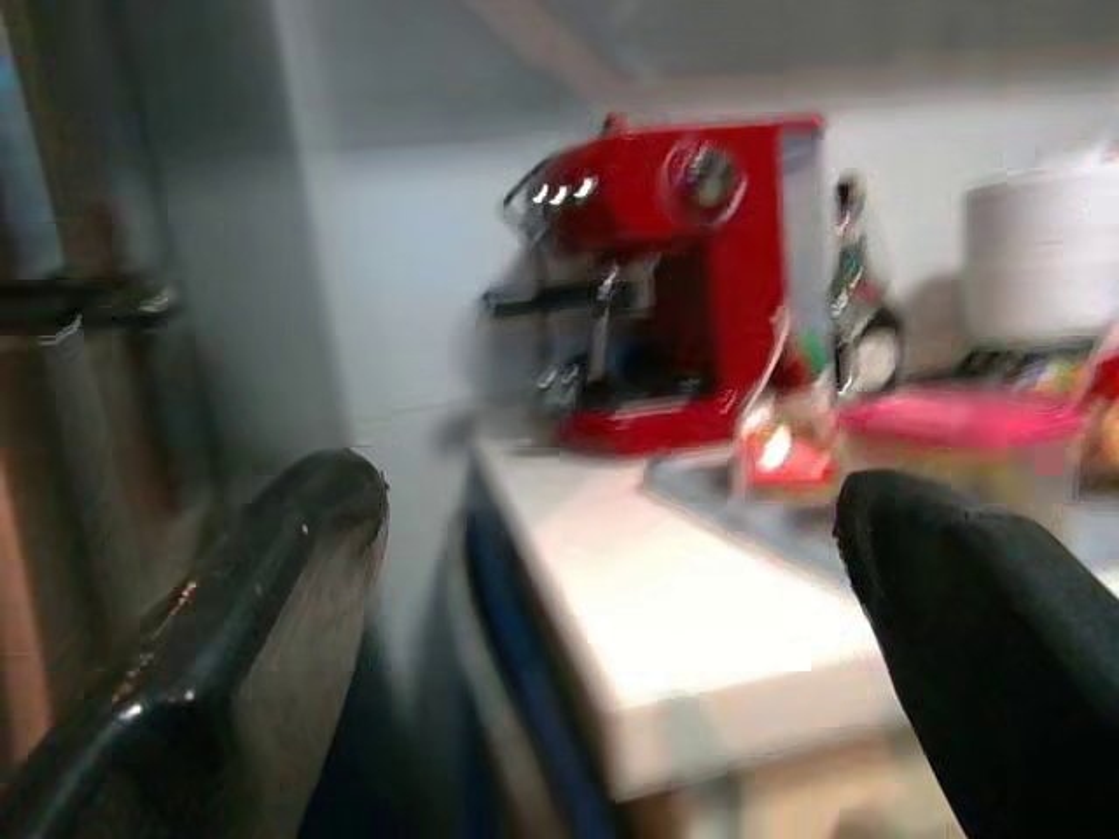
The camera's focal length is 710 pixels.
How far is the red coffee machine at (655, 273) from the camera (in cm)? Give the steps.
Actual span ≈ 27.0 cm
Edges: (654, 128), (657, 451)
Apparent span = √((657 - 654)² + (451 - 128)²) = 323 px
Distance from the camera = focal length · actual span / apparent span = 710 · 27.0 / 323 = 59.3 cm
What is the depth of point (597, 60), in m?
0.829
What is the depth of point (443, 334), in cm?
82.0
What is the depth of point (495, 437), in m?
0.821
